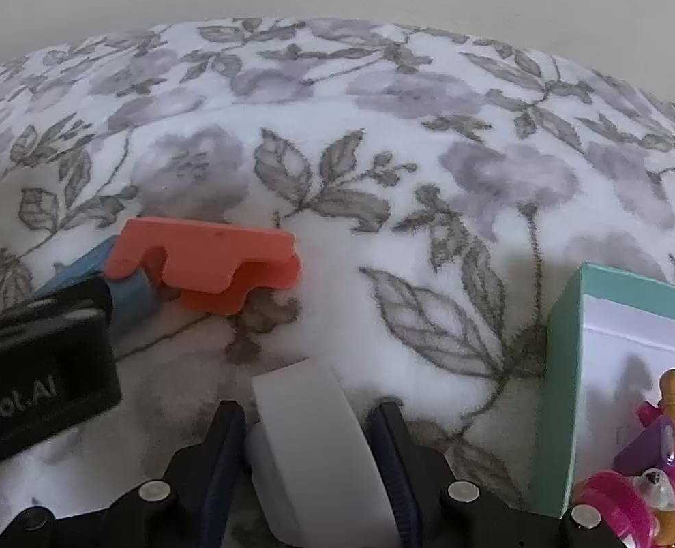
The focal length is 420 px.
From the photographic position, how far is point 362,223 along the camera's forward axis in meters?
0.168

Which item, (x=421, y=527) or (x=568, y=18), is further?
(x=568, y=18)

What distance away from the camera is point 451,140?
196 millimetres

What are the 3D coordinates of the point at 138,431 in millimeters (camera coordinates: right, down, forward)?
(-67, 53, 123)

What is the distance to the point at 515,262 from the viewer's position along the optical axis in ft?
0.512

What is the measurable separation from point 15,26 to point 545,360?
0.628 meters

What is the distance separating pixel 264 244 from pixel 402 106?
4.92 inches

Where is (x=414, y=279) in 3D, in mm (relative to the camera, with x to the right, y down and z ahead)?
(28, 2, 152)

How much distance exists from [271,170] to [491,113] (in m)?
0.126

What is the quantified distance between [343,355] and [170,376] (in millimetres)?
60

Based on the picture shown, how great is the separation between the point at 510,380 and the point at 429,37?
249mm

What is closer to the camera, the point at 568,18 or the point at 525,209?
the point at 525,209

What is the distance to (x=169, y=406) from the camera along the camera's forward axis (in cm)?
12.8

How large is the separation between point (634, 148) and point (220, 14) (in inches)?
13.47

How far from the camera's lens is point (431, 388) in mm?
130

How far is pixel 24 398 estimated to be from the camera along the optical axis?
58 millimetres

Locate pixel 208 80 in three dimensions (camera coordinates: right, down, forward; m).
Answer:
(-0.081, -0.127, 0.243)

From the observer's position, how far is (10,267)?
0.541ft

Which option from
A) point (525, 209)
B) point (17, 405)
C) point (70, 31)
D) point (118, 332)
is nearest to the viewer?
point (17, 405)

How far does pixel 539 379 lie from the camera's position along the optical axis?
5.10 inches

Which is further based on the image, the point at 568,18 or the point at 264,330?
the point at 568,18

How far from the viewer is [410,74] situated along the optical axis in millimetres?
234

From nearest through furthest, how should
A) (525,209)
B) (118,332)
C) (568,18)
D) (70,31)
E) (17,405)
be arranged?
(17,405) < (118,332) < (525,209) < (568,18) < (70,31)
